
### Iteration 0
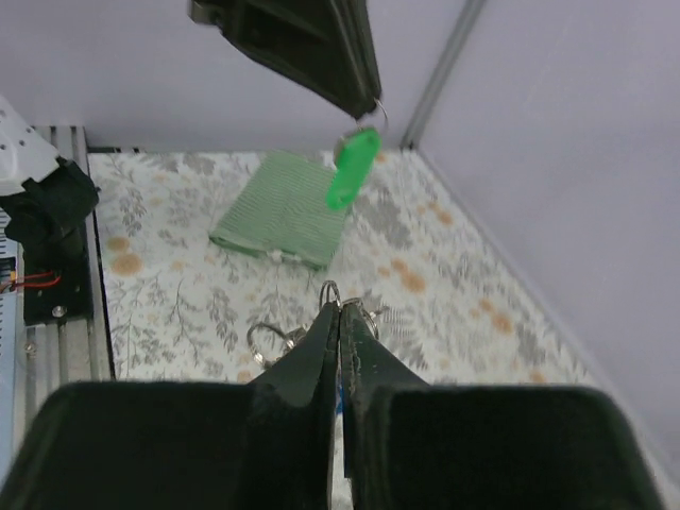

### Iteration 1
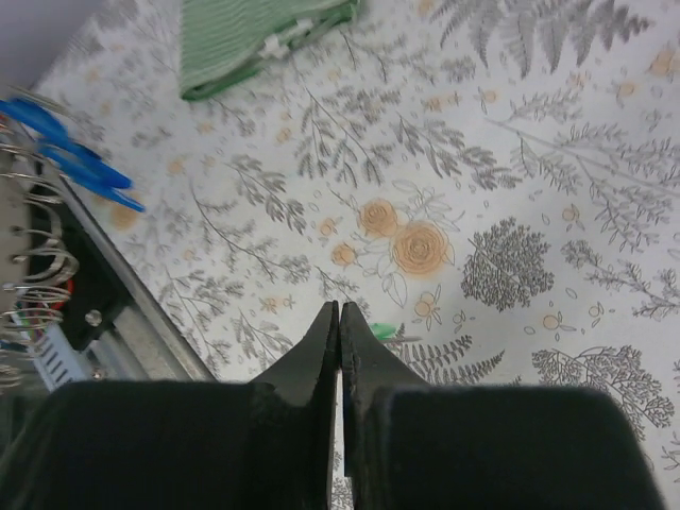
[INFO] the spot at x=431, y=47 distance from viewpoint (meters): 0.34
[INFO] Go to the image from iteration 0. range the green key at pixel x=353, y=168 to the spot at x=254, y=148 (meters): 0.76
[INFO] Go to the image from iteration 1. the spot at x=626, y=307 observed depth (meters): 0.25
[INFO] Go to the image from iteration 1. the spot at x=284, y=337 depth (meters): 0.32
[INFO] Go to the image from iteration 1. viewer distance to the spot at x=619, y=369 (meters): 0.24
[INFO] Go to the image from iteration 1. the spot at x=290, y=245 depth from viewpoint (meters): 0.33
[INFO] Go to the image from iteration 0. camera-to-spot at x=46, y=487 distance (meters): 0.03
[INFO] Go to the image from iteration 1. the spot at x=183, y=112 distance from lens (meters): 0.41
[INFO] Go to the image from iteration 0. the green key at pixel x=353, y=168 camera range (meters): 0.21
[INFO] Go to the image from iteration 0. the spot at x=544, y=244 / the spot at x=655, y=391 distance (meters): 0.30
